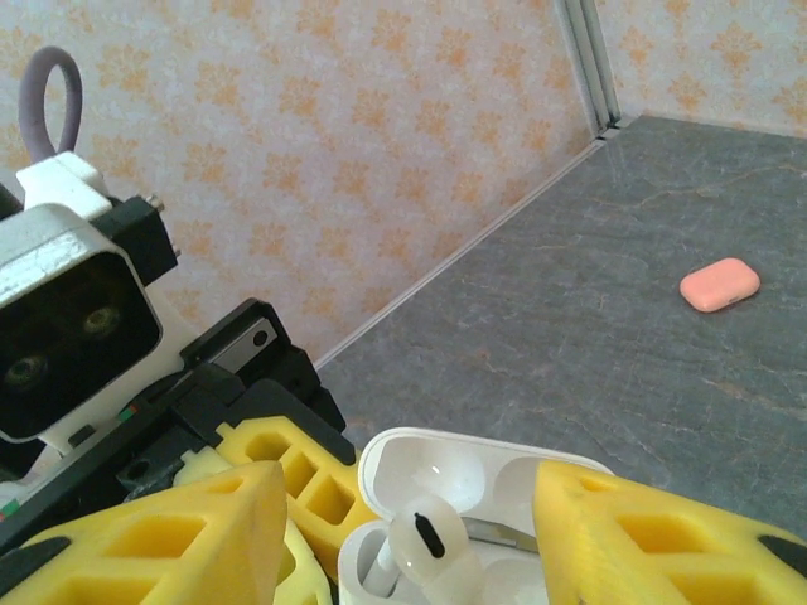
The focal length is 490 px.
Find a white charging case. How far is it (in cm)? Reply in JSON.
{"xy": [483, 475], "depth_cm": 11.1}
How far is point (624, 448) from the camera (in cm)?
40.7
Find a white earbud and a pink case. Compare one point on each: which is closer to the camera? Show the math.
White earbud: pixel (430, 545), depth ≈ 9.8 cm
Pink case: pixel (721, 284), depth ≈ 44.8 cm
Compare the depths: 9.8 < 44.8
Answer: white earbud
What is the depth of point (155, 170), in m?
0.575
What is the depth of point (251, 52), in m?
0.566
